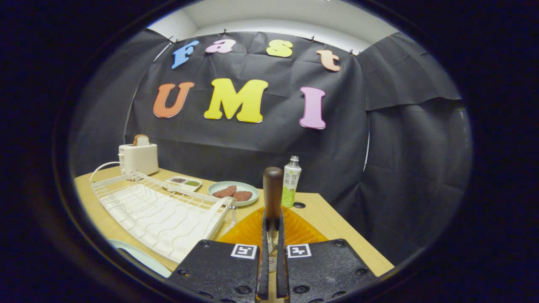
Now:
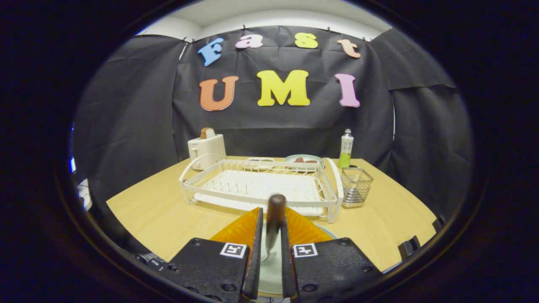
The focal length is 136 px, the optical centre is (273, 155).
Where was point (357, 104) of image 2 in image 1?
[321, 125]
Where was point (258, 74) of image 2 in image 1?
[213, 81]
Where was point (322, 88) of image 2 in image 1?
[281, 103]
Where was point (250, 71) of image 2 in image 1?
[208, 78]
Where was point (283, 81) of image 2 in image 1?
[236, 91]
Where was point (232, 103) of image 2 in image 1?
[180, 111]
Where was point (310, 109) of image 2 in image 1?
[261, 127]
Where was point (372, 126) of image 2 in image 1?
[339, 153]
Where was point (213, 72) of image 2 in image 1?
[175, 75]
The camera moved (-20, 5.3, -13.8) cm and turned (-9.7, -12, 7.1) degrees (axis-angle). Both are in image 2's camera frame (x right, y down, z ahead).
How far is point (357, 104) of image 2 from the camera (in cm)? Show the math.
In image 1: (321, 125)
Lens distortion: too large to triangulate
Depth by eye ≈ 77.0 cm
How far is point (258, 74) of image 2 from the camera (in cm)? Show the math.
In image 1: (213, 81)
Lens distortion: too large to triangulate
Depth by eye ≈ 78.9 cm
